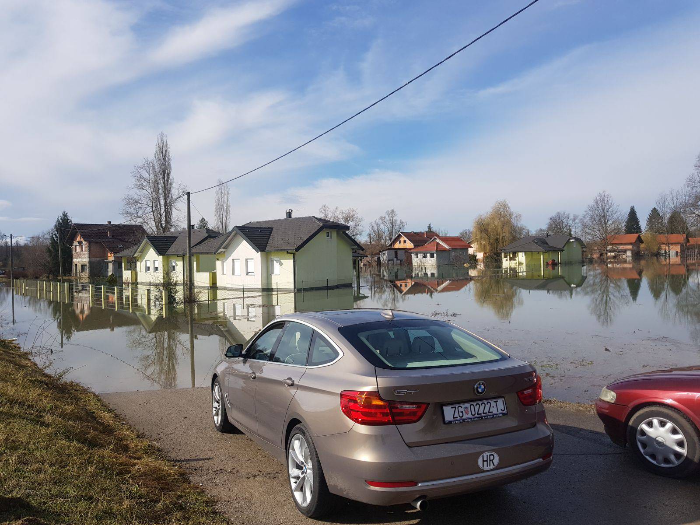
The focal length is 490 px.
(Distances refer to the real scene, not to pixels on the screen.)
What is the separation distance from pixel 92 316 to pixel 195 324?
6.75 metres

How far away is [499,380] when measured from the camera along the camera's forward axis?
3.44m

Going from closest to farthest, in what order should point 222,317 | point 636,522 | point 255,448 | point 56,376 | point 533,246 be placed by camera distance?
point 636,522, point 255,448, point 56,376, point 222,317, point 533,246

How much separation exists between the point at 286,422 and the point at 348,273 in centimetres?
3587

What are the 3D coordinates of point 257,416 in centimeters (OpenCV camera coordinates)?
(-84, 140, 449)

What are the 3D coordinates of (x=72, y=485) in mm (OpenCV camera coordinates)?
(-2016, 1621, 3580)

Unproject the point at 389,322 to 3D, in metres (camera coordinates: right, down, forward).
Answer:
(0.33, 0.51, 4.18)

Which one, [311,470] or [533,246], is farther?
[533,246]

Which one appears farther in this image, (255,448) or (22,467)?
(255,448)

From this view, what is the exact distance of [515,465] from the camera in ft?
11.0

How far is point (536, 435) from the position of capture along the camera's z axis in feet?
11.5

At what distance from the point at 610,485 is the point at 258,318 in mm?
16093

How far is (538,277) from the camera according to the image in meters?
47.0

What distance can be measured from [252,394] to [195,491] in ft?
3.16

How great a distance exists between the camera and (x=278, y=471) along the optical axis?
4504mm

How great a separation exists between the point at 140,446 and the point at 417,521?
3013 mm

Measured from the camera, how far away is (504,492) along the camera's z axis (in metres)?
4.01

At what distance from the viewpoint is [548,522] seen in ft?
11.4

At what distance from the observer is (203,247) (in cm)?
4347

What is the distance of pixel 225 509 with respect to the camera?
3.71 m

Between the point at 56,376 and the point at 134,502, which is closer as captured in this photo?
the point at 134,502

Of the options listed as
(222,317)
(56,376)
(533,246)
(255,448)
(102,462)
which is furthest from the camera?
(533,246)

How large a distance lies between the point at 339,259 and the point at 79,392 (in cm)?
3198
